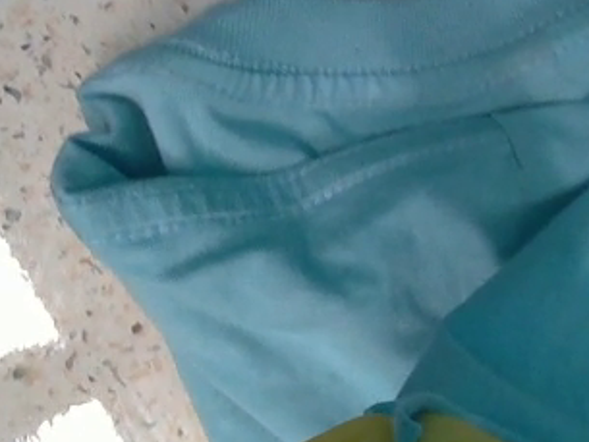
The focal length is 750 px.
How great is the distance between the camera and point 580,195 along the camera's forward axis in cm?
16.6

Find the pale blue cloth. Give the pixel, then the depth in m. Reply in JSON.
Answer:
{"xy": [588, 228], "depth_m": 0.162}

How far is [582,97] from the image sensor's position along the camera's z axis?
0.553ft

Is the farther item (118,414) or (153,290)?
(118,414)

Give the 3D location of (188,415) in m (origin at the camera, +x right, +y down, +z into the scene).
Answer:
(-0.025, 0.046, 0.186)

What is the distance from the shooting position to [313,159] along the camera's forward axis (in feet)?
0.548

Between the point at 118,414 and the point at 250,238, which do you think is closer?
the point at 250,238

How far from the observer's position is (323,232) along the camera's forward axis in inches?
6.40

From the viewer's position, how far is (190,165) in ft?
0.539

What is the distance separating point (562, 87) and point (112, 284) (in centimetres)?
11.4

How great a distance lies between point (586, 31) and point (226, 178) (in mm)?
88

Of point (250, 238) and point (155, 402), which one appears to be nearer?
point (250, 238)

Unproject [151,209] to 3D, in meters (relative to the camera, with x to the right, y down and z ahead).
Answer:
(-0.028, -0.003, 0.155)

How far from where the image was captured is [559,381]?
0.155 metres

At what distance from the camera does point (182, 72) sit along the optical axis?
0.525ft

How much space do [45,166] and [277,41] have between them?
0.198 ft

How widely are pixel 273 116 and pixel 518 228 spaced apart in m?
0.060

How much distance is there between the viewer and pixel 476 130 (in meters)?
0.166
